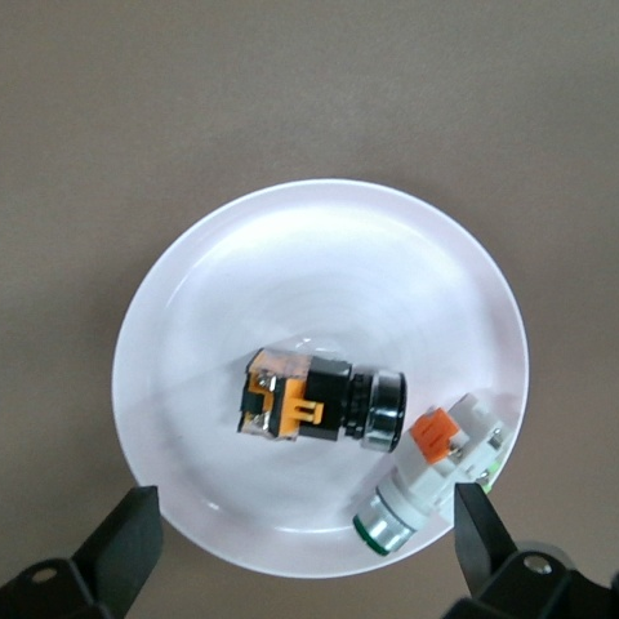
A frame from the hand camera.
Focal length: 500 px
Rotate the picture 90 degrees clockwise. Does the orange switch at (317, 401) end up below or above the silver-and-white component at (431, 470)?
above
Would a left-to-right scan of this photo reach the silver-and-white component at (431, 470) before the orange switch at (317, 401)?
no
